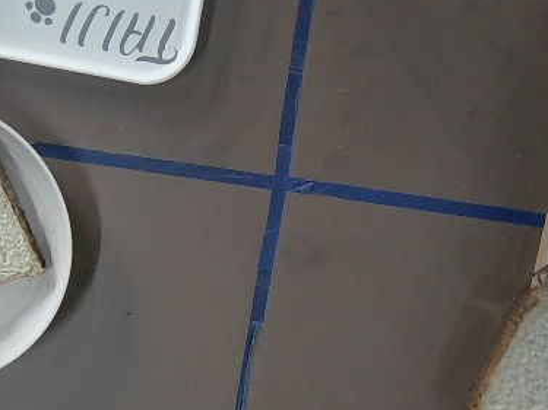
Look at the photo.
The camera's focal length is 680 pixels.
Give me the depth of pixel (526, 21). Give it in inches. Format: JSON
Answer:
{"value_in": 18.9}
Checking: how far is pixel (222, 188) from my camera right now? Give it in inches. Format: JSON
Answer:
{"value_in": 18.8}
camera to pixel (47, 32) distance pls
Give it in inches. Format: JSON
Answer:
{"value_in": 18.0}
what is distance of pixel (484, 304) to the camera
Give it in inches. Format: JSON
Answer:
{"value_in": 19.7}
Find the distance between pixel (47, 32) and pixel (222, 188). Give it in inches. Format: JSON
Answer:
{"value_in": 6.4}
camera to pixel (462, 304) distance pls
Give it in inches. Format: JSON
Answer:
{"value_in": 19.6}
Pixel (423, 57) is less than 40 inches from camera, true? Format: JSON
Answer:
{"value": true}
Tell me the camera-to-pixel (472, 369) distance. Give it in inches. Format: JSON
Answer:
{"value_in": 19.9}
